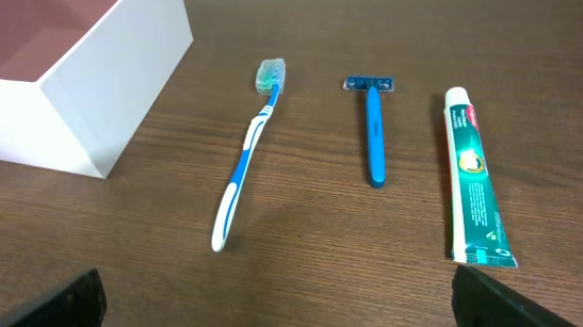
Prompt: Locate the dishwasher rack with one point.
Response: no dishwasher rack visible

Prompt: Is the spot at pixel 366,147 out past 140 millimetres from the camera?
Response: yes

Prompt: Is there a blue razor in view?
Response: yes

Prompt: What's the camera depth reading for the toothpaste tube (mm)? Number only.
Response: 235

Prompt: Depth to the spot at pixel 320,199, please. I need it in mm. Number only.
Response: 247

